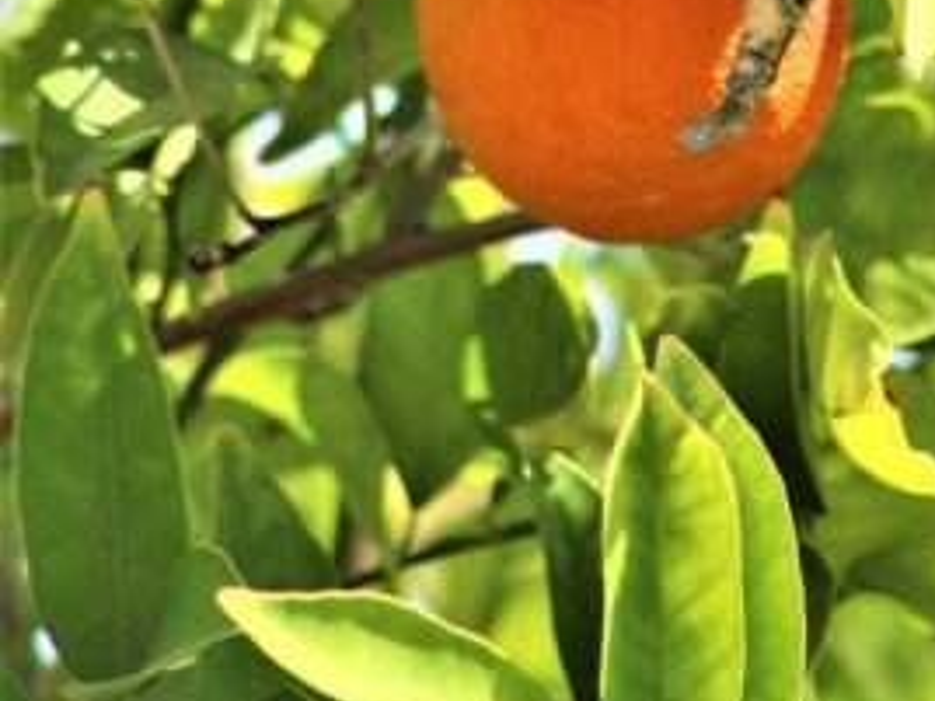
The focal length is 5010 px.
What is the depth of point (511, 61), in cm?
75.3
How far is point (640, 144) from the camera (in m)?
0.750
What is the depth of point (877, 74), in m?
0.849
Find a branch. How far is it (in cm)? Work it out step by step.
Pixel: (340, 280)
Opposite edges: (158, 340), (532, 217)
Apparent span = √((532 - 158)² + (340 - 217)²) = 394 px
Actual span ≈ 6.8 cm
Depth = focal length × actual span / apparent span = 5010 × 6.8 / 394 = 86.5 cm
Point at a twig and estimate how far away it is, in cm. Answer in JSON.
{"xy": [162, 36], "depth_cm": 82.3}
